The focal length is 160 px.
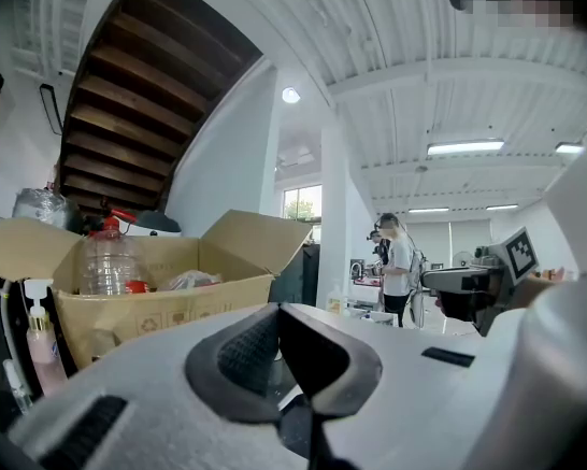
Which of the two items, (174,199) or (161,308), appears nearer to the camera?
(161,308)

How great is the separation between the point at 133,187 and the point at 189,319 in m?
2.20

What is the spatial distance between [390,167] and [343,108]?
1715mm

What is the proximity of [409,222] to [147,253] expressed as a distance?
21.245 feet

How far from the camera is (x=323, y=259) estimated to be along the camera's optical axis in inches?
59.27

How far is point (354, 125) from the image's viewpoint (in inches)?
75.93

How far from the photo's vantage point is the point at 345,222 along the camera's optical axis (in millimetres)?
1444

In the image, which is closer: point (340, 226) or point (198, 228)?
point (198, 228)

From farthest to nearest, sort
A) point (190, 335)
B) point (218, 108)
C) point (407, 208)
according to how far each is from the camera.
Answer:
point (407, 208) → point (218, 108) → point (190, 335)

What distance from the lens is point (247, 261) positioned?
0.59 meters

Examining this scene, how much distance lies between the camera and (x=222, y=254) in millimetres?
683

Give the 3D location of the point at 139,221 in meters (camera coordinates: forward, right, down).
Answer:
(0.804, -1.020, -0.079)

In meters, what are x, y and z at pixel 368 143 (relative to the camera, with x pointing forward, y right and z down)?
(2.291, 1.229, -1.444)

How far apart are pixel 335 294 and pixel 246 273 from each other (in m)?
0.57

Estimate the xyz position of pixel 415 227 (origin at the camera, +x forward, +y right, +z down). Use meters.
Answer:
(4.934, 4.173, -0.204)

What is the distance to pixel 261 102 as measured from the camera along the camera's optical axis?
3.236ft

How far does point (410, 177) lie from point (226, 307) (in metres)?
4.16

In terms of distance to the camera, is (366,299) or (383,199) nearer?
(366,299)

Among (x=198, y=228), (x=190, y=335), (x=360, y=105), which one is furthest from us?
(x=360, y=105)

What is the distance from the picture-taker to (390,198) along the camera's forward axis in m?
4.45

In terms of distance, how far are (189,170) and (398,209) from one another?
5179 millimetres

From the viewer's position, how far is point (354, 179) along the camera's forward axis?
2.93 meters

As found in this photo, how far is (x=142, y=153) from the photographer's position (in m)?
1.18
